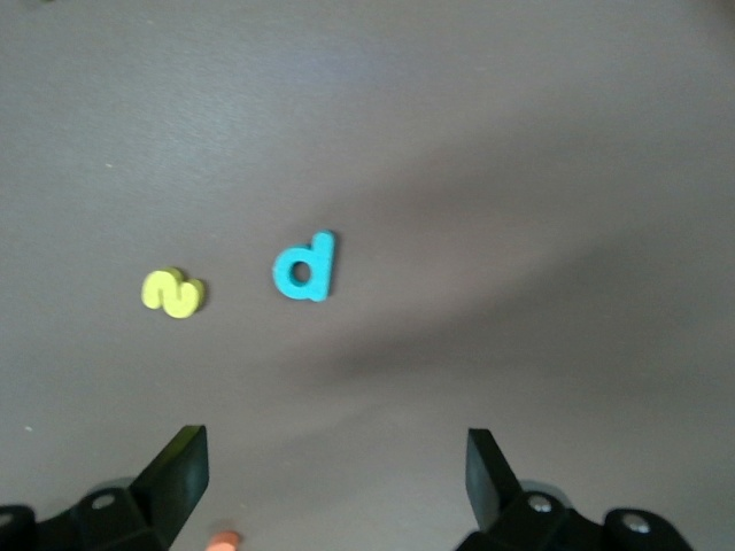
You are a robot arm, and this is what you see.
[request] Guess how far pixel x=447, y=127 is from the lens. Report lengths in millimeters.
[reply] 186 mm.
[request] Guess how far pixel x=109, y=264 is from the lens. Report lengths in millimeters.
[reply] 206 mm.
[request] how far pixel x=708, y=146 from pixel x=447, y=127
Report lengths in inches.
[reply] 4.3 in.
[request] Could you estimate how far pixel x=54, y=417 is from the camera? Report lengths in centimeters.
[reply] 23.0 cm.
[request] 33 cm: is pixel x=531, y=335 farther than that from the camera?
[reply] No.
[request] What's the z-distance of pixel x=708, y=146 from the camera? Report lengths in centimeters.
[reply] 18.5 cm.
